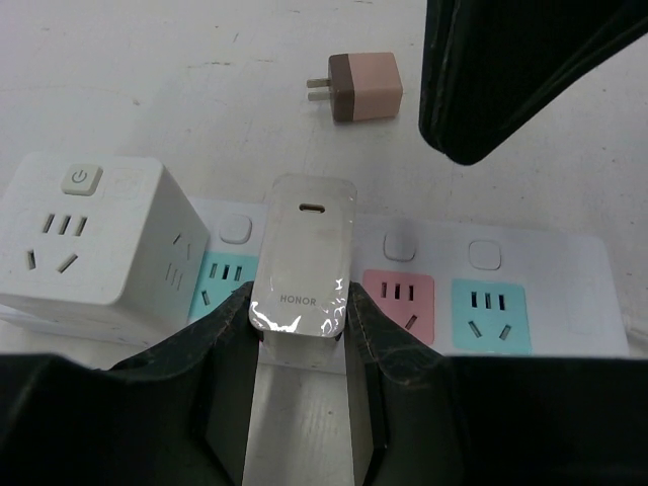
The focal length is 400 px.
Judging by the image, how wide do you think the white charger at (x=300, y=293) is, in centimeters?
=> 2.8 centimeters
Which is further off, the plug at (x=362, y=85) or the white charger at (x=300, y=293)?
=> The plug
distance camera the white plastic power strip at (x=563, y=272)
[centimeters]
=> 18.7 centimeters
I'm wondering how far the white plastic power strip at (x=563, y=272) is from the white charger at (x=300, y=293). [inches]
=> 5.5 inches
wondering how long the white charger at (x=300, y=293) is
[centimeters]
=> 6.7 centimeters
